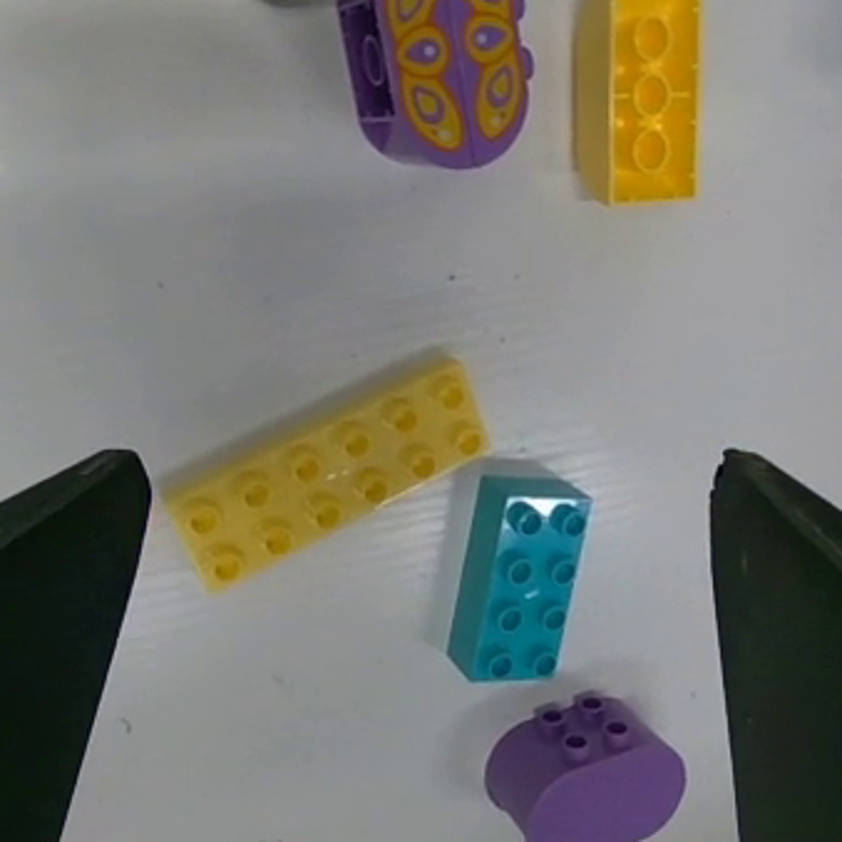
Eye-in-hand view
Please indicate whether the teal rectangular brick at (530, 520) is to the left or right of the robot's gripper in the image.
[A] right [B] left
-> A
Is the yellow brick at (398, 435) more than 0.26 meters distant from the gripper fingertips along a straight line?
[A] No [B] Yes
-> A
